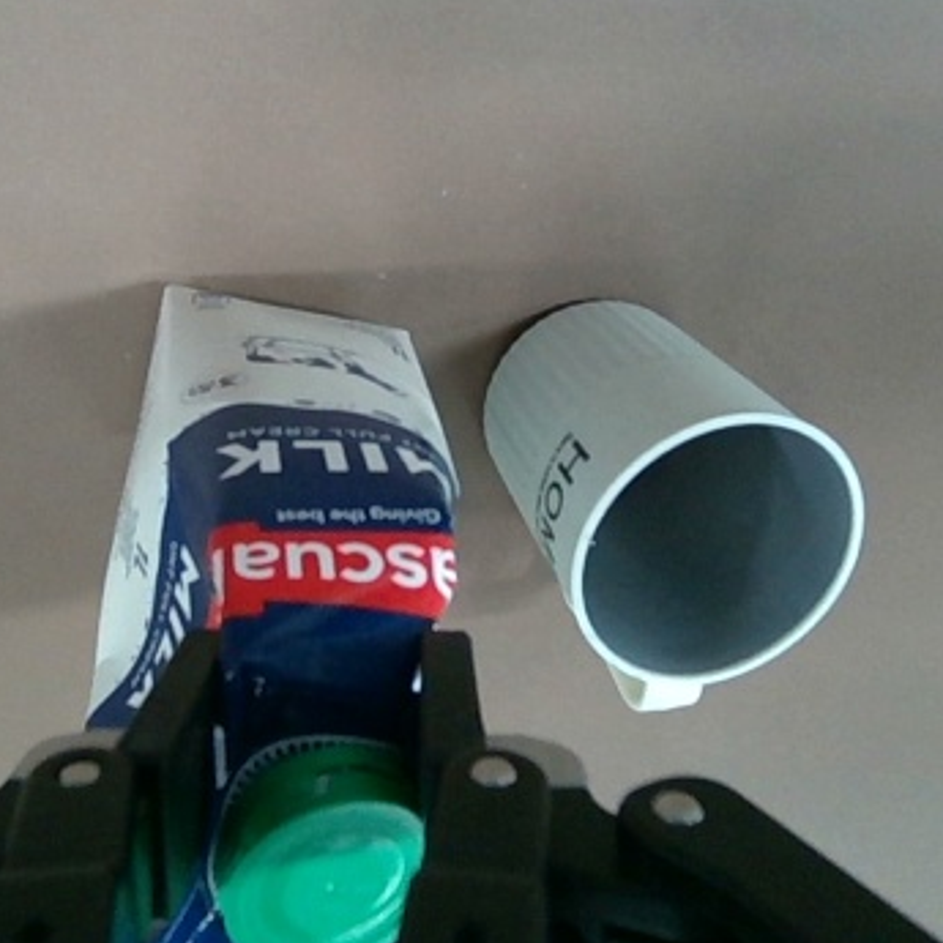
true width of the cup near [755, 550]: 75 millimetres.
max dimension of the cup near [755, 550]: 118 millimetres.
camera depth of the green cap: 135 millimetres.
